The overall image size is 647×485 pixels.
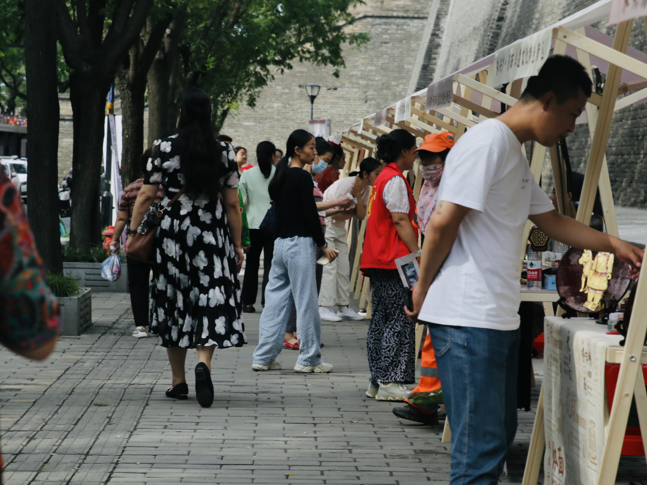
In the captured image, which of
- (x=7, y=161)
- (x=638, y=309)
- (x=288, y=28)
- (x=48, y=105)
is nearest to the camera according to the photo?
(x=638, y=309)

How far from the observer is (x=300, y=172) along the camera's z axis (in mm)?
10083

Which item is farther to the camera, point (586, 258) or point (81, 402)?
point (81, 402)

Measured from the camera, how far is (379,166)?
12494 millimetres

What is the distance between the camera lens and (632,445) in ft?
22.4

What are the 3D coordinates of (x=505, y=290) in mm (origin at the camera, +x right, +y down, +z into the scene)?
(655, 174, 4459)

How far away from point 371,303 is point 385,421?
2630 millimetres

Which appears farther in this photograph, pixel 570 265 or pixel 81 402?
pixel 81 402

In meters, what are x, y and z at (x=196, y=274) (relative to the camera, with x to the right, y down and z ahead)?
(-0.86, 0.22, 8.42)

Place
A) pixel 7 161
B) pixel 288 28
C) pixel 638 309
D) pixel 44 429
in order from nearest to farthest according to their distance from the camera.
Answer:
pixel 638 309, pixel 44 429, pixel 288 28, pixel 7 161

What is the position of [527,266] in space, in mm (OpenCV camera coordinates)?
(1236, 145, 7531)

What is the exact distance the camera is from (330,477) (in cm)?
661

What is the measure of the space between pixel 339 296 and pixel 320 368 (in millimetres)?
4772

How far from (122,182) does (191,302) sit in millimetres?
11897

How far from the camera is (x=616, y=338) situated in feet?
15.0

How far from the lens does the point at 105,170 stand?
29096mm

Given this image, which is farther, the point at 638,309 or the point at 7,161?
the point at 7,161

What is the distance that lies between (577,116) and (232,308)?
444 centimetres

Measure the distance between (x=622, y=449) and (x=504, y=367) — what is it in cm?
136

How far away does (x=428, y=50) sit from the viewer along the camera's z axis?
202ft

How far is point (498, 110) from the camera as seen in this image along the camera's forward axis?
8.92m

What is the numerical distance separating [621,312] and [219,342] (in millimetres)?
3917

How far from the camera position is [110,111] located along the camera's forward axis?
23.8 meters
